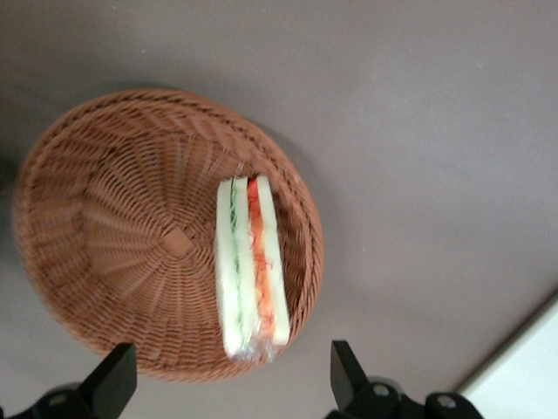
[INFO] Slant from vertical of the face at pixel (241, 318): 43 degrees
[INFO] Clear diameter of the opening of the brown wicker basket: 27.2 cm
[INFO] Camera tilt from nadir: 18 degrees
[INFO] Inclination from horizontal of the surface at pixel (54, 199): 52 degrees
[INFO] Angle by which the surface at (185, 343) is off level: 43 degrees
